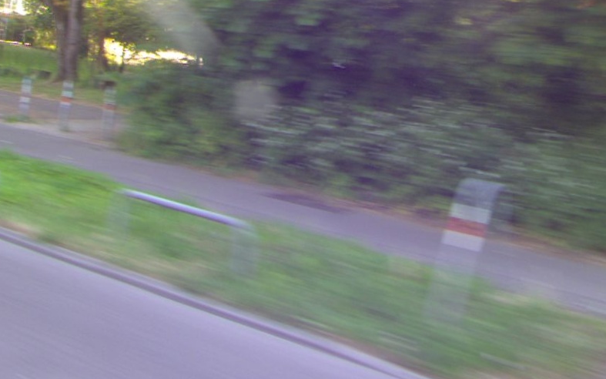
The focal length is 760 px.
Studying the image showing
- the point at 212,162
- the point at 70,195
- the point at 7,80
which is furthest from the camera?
the point at 7,80

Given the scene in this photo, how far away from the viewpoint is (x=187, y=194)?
940 centimetres

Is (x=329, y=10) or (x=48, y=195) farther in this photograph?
(x=329, y=10)

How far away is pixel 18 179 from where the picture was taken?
30.4ft

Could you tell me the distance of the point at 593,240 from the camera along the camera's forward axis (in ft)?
28.5

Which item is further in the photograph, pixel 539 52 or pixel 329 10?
pixel 329 10

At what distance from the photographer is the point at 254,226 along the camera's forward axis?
7992 millimetres

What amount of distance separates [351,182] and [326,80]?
4.58 feet

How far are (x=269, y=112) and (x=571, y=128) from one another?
4.25 metres

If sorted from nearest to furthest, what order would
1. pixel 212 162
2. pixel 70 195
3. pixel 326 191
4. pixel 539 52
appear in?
1. pixel 539 52
2. pixel 70 195
3. pixel 326 191
4. pixel 212 162

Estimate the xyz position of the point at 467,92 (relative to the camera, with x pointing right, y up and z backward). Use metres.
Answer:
(2.69, 1.52, -12.17)

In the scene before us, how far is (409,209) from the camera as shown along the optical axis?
10011 mm

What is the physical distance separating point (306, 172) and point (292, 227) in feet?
11.0

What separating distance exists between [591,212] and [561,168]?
23.4 inches

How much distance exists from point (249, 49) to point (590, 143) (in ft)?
15.6

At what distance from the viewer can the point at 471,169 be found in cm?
920

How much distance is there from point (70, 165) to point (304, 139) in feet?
10.9

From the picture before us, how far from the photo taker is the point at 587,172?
8.96 metres

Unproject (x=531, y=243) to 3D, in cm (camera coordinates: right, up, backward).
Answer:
(273, -61, -902)

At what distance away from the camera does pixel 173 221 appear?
7.78 m

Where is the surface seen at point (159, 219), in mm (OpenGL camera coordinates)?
(-1420, -283, -7720)

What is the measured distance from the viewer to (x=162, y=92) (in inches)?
547
